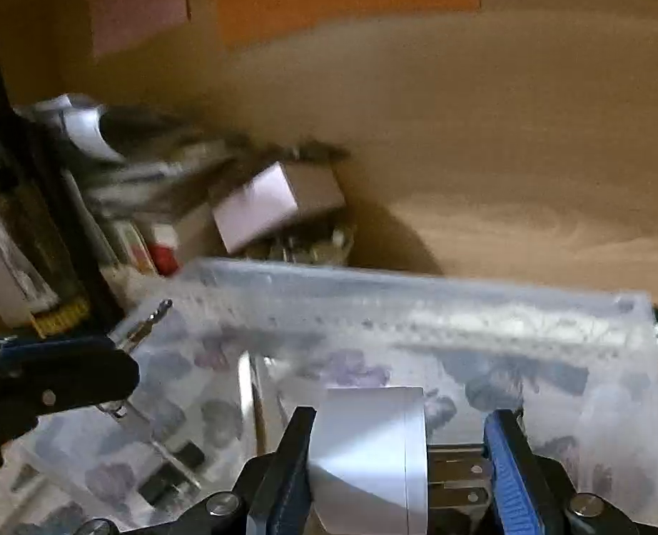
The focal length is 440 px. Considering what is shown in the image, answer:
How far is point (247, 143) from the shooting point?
1.203 ft

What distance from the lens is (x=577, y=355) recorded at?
0.228 metres

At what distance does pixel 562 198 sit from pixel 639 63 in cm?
11.2

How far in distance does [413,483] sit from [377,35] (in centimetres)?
28.1

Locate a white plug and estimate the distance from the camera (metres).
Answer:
(366, 458), 0.095 metres

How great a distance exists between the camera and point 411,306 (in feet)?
0.922

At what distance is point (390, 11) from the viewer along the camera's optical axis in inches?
10.35

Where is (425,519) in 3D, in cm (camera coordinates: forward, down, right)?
(9.2, 6.1, 2.2)

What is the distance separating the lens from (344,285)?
0.761 feet

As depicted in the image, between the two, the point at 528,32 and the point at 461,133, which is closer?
the point at 528,32

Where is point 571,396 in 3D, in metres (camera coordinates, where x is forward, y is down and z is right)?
(0.207, 0.069, 0.131)

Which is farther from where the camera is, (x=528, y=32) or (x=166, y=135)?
(x=166, y=135)

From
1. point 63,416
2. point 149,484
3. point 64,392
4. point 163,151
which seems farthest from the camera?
point 163,151

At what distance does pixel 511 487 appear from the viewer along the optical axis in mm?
81

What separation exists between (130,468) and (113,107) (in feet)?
0.786

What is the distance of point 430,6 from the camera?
0.817 ft

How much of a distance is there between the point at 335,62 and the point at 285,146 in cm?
8.6

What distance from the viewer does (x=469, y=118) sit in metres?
0.278
